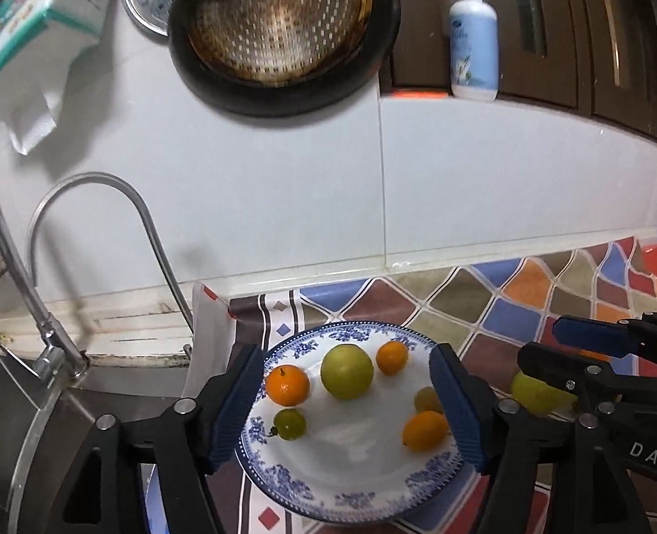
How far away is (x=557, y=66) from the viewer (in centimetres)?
28.0

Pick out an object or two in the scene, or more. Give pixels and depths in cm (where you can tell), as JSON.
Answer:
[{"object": "sink", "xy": [21, 407]}, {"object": "large green fruit", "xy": [347, 371], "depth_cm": 24.4}, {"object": "blue-and-white plate", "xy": [350, 503], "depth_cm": 16.7}, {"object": "soap bottle", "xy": [473, 34], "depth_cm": 22.8}, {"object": "small green fruit", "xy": [289, 423], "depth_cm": 22.2}, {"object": "black pan", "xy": [283, 34], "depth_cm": 19.4}]

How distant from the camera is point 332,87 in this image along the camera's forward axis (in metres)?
0.241

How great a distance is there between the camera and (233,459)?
212 mm

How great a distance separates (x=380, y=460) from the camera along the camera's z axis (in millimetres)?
200

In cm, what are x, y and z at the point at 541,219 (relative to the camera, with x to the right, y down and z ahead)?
(30.9, -7.1, 34.7)

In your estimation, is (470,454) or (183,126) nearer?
(470,454)

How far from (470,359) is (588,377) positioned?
8.25 inches

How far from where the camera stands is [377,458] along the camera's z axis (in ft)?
0.664

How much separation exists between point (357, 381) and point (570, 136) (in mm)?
420

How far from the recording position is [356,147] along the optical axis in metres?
0.294

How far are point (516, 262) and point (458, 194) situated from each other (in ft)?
0.420

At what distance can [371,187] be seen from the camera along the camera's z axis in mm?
319

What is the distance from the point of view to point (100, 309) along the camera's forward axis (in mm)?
375

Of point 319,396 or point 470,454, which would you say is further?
point 319,396

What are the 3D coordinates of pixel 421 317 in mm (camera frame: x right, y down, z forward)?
(113, 62, 347)

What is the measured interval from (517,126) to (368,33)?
215mm

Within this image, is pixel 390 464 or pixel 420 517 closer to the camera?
pixel 420 517
